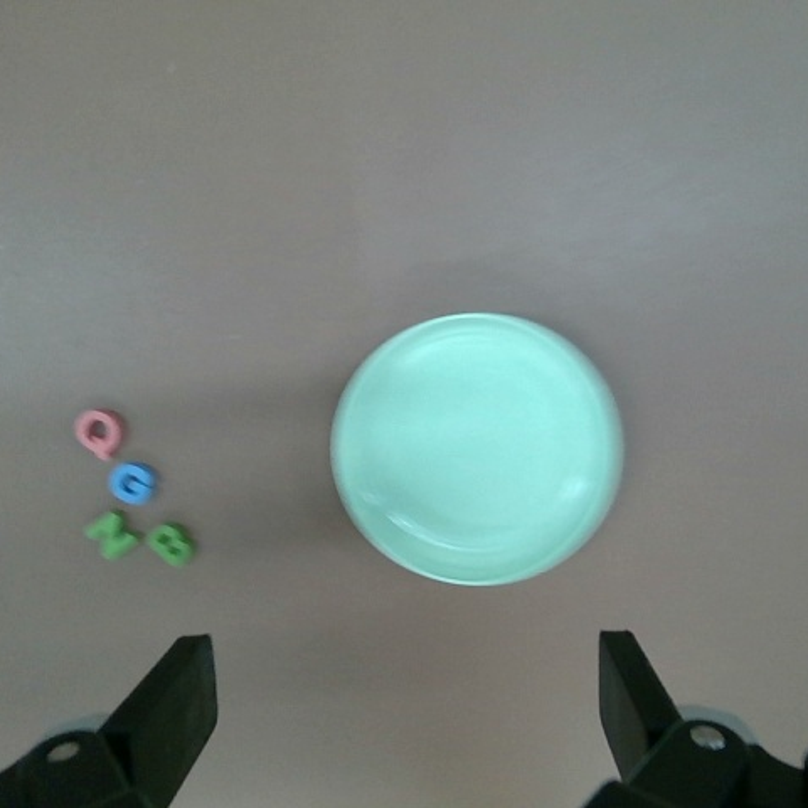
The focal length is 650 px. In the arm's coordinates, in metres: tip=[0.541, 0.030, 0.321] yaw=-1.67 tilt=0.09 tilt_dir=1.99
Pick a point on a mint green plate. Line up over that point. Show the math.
Mint green plate: pixel (477, 436)
Going straight down, the gripper lands at: (463, 418)
Offset right in the image ≈ 0.010 m
Offset up in the image ≈ -0.014 m
Image right, in the arm's axes = (cos(yaw), sin(yaw)) = (cos(-1.67), sin(-1.67)) = (-0.099, -0.995)
Image up, in the arm's axes = (-sin(yaw), cos(yaw)) = (0.995, -0.099)
Move = offset right × image right + offset up × image up = 0.010 × (-0.099, -0.995) + (-0.014) × (0.995, -0.099) = (-0.015, -0.009) m
New position = tip + move = (0.541, 0.030) + (-0.015, -0.009) = (0.526, 0.021) m
Distance to move = √((-0.015)² + (-0.009)²) = 0.017 m
Lined up before the move (within 0.02 m)? 0.017 < 0.02, so yes
